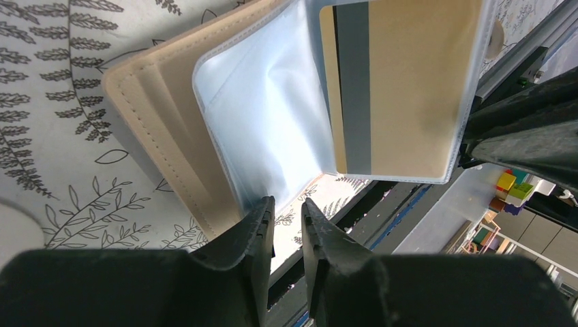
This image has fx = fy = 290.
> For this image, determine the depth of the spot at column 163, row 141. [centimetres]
Depth: 9.6 cm.
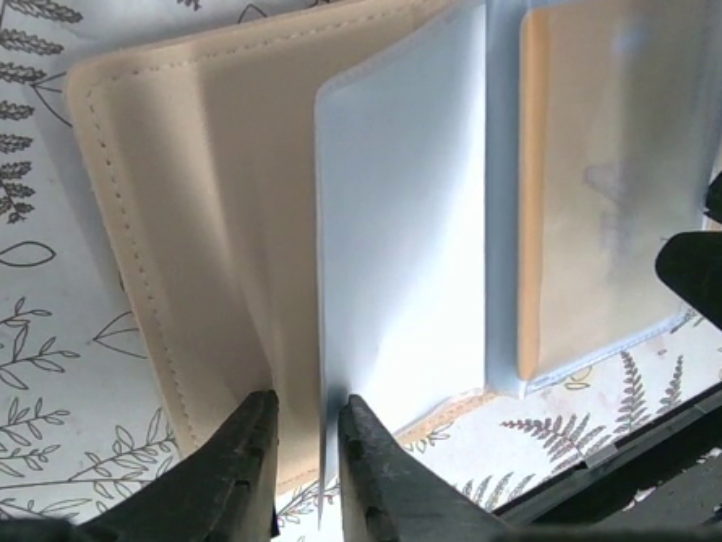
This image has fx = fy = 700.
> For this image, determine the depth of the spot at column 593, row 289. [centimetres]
Depth: 17.2 cm.
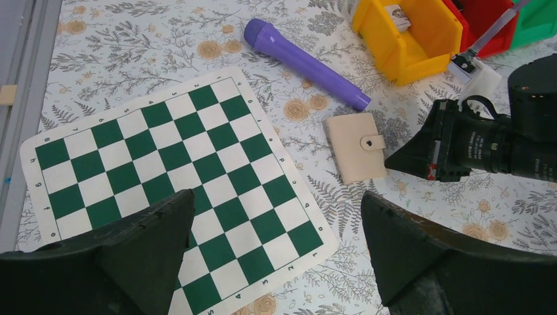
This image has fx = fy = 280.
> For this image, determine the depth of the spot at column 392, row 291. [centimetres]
Depth: 10.6 cm.
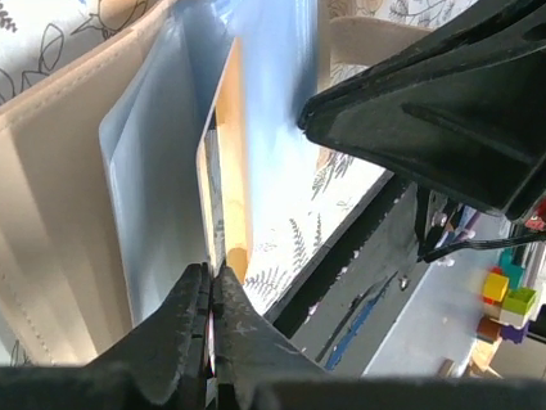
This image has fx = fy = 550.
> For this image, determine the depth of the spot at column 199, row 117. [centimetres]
Depth: 15.9 cm.
